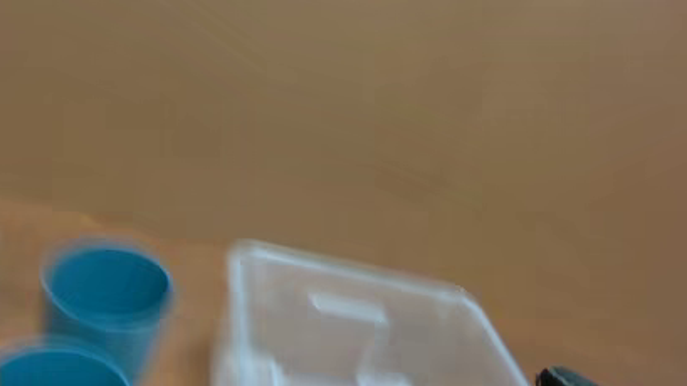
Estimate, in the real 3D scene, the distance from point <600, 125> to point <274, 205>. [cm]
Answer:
44.9
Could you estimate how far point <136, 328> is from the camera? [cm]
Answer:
34.1
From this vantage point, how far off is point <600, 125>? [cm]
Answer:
77.7
